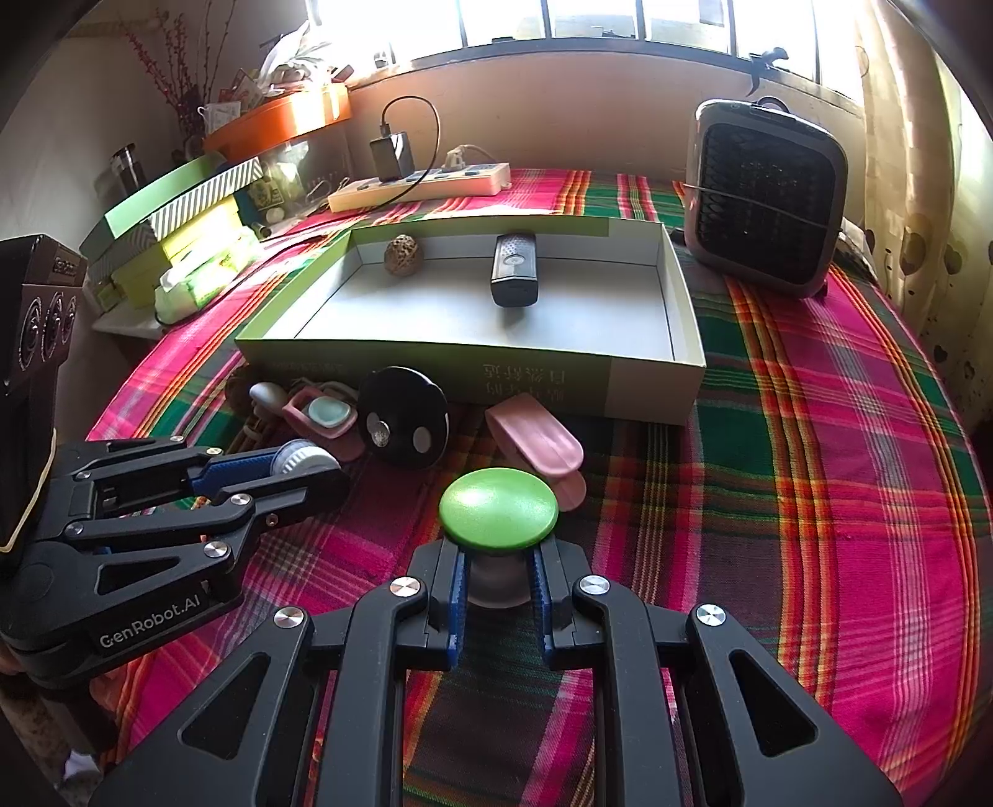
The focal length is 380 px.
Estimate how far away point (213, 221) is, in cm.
37.7
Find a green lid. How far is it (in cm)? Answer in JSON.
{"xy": [498, 511], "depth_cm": 10.0}
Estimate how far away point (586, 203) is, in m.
0.346
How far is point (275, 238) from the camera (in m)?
0.425
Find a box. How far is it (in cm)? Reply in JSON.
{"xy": [608, 340], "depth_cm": 19.1}
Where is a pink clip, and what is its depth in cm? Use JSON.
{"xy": [535, 444], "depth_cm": 12.7}
